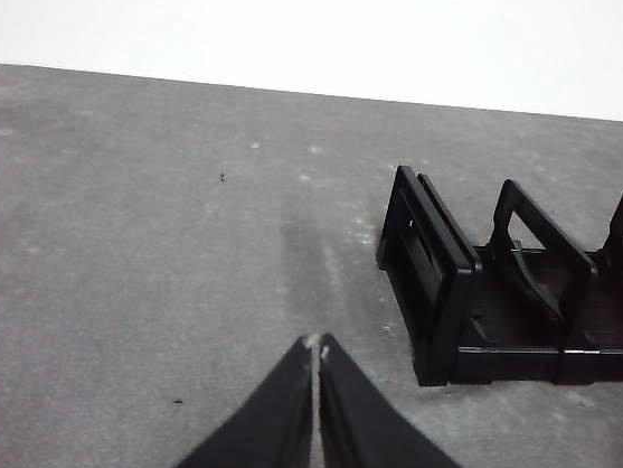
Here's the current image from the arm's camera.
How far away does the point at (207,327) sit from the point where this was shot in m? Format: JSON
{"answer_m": 0.300}

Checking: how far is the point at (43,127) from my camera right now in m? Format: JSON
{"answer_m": 0.515}

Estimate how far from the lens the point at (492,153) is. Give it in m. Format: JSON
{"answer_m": 0.597}

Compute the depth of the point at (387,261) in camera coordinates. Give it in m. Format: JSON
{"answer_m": 0.366}

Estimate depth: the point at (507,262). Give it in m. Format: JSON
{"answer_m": 0.361}

